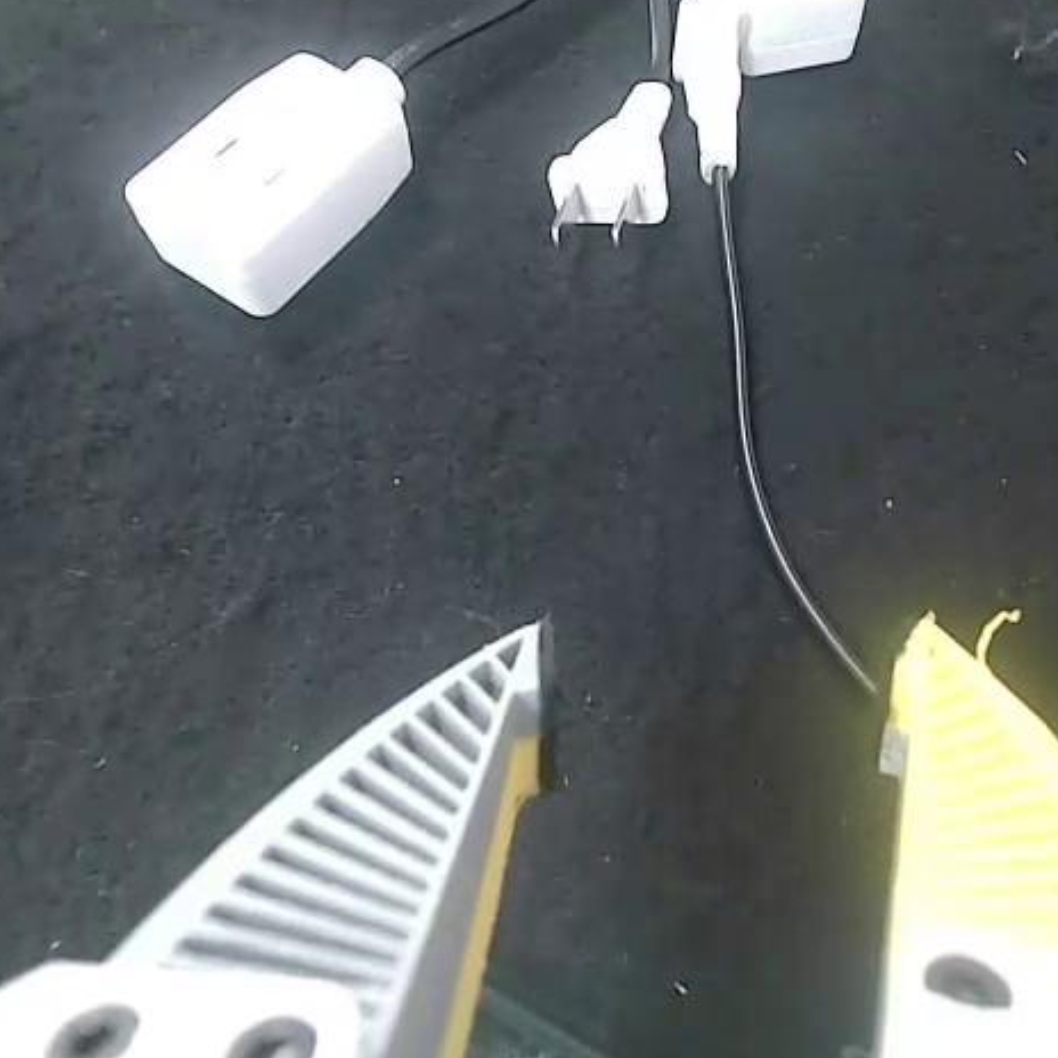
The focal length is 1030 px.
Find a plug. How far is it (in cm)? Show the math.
Location: (274, 183)
Edge pixels: (178, 270), (389, 68)
Size in the image = sqrt((389 - 178)^2 + (270 - 68)^2) = 292 px
Real size: about 5.9 cm
Depth = focal length * real size / size in the image = 1030 * 5.9 / 292 = 20.8 cm
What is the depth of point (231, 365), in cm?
19.9
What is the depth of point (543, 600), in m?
0.18
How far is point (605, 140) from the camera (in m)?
0.22
